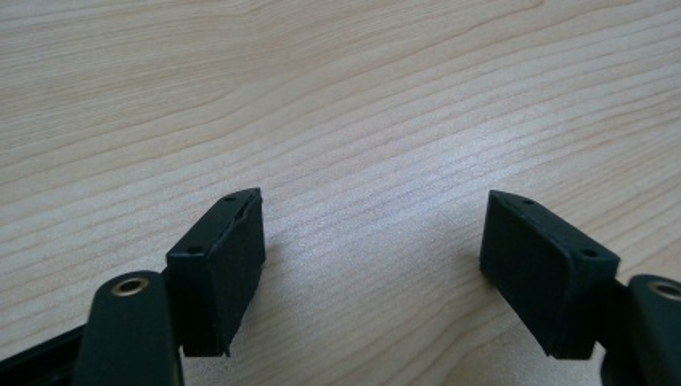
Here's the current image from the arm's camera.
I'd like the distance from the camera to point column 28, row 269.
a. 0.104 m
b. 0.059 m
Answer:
a
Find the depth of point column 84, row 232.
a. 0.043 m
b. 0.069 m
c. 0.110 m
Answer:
c
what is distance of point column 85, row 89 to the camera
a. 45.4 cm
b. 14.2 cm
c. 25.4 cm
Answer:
b
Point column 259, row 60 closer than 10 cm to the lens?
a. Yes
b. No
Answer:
b
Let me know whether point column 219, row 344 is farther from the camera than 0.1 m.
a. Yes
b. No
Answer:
b
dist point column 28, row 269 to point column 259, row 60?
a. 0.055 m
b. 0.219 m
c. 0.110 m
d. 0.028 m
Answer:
c
